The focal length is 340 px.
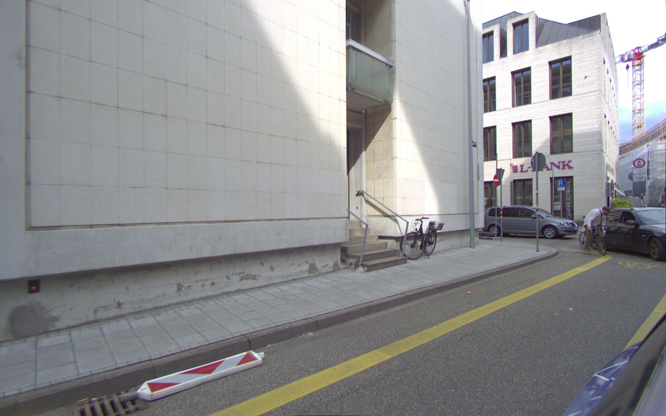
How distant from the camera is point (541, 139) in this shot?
2397 cm

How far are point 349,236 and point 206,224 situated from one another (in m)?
3.32

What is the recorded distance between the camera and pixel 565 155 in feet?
75.5

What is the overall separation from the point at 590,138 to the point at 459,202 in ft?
54.5

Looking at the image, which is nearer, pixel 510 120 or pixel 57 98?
pixel 57 98

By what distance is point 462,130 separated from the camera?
11882 millimetres

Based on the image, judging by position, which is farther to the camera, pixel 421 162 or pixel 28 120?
pixel 421 162

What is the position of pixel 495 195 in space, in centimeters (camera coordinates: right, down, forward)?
(1408, -68, 2896)

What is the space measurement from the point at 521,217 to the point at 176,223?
57.7ft

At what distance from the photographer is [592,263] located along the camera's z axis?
904cm

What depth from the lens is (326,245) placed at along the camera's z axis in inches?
290

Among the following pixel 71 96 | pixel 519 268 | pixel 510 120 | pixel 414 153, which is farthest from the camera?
pixel 510 120

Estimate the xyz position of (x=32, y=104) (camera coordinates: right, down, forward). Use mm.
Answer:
(-3387, -1103, 3943)

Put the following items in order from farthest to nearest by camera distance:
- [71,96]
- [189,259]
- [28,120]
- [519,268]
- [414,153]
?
[414,153]
[519,268]
[189,259]
[71,96]
[28,120]

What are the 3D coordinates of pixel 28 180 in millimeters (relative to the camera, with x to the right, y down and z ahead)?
(-3401, -256, 3901)

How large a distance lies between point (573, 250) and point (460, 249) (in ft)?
14.6

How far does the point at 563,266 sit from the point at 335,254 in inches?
231

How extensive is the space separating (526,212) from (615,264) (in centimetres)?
1066

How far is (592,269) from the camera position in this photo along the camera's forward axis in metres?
8.14

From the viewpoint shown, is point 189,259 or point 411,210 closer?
point 189,259

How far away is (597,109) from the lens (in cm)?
2180

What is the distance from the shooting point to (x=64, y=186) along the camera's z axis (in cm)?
415

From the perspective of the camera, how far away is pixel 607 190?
71.4ft
